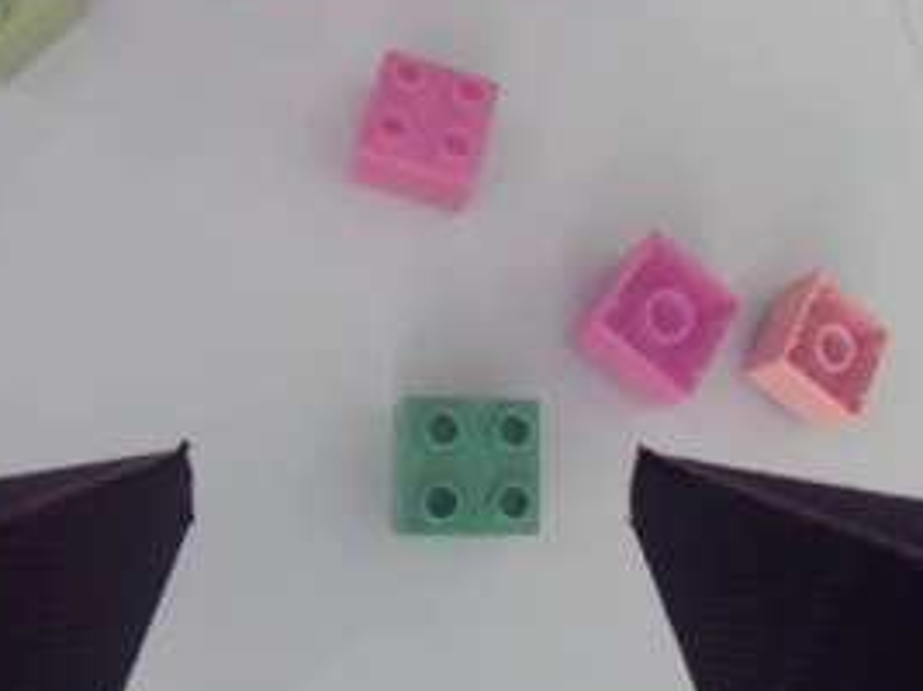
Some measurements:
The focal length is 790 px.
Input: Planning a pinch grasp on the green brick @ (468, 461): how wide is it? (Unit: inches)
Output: 1.3 inches.
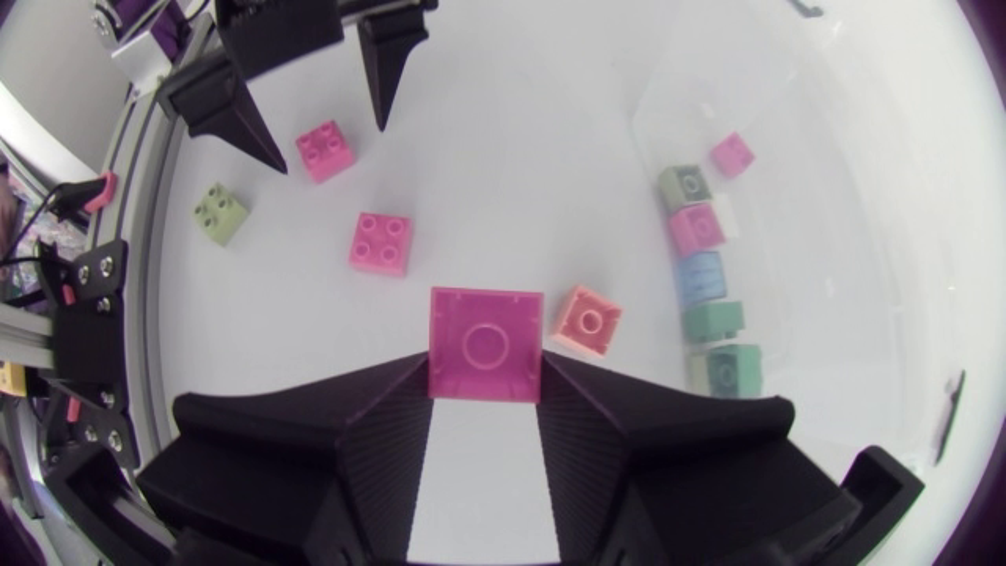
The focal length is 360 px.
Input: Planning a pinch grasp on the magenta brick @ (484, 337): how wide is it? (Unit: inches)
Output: 1.2 inches.
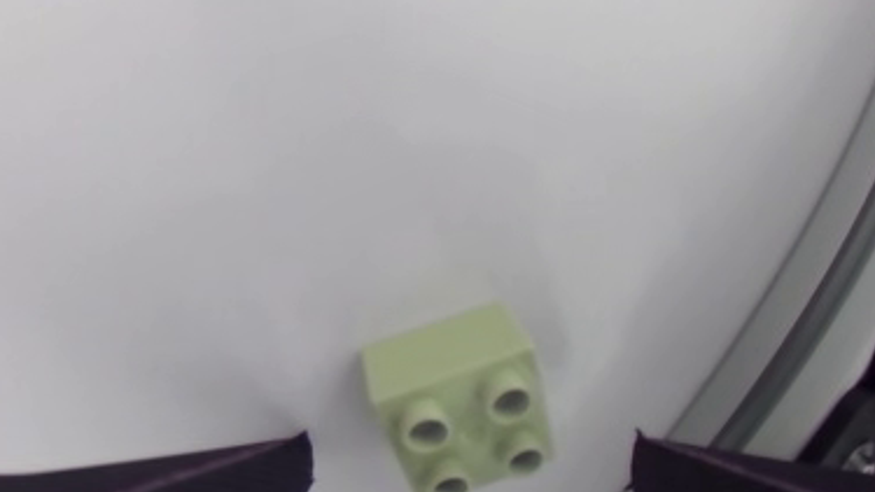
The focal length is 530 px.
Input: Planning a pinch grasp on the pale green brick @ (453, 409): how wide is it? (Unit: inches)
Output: 1.2 inches.
